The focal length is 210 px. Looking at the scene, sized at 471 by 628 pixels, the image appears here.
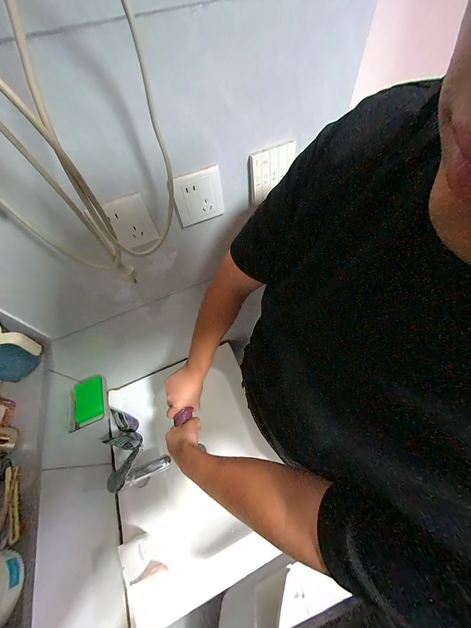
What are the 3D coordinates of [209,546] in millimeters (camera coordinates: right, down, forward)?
(-70, 617, 565)

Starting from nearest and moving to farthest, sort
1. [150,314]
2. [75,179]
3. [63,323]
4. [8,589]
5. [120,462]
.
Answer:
1. [75,179]
2. [8,589]
3. [63,323]
4. [150,314]
5. [120,462]

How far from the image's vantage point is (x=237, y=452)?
0.66 m

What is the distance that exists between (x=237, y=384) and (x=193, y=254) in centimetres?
51.6

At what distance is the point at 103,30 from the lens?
22.8 cm

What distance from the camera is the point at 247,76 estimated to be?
29.4 cm

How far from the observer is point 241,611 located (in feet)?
2.22

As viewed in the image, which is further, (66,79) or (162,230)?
(162,230)

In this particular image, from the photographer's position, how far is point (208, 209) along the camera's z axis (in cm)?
40.5

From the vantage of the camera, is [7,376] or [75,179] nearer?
[75,179]

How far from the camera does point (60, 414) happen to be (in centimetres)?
56.9

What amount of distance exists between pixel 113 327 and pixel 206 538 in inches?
24.56

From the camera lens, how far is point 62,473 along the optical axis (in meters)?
0.51

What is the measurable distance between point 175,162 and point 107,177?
0.335 ft

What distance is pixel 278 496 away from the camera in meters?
0.28

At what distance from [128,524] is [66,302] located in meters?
0.60

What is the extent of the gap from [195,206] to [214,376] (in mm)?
598

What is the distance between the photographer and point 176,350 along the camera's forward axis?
772 millimetres

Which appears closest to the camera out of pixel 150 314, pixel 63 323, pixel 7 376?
pixel 7 376

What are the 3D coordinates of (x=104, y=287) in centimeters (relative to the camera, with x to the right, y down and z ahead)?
(-27.6, -5.5, 44.7)

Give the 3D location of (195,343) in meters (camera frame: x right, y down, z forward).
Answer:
(-0.099, 0.071, 0.524)

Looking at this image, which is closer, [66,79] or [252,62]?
[66,79]

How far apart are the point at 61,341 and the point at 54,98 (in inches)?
18.03
